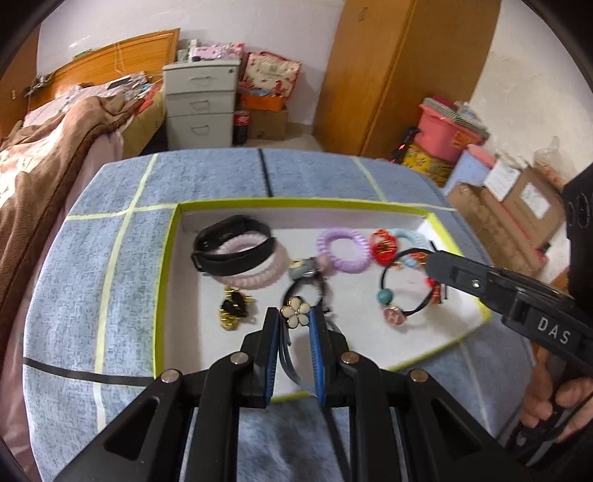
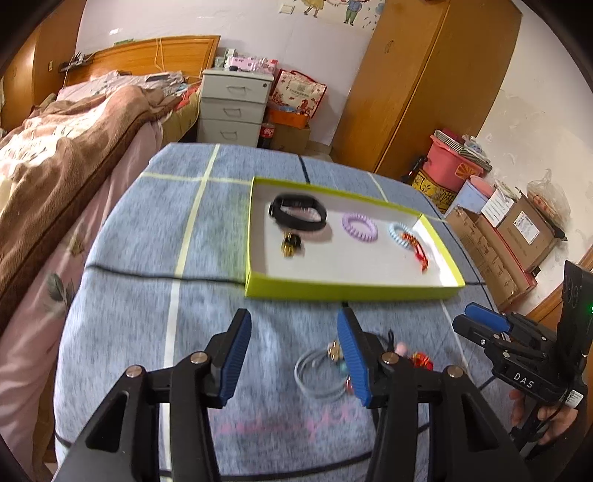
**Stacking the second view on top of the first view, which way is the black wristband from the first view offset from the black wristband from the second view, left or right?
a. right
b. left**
b.

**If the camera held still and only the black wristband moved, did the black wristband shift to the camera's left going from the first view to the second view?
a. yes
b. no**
b.

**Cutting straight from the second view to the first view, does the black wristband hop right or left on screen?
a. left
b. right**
a.

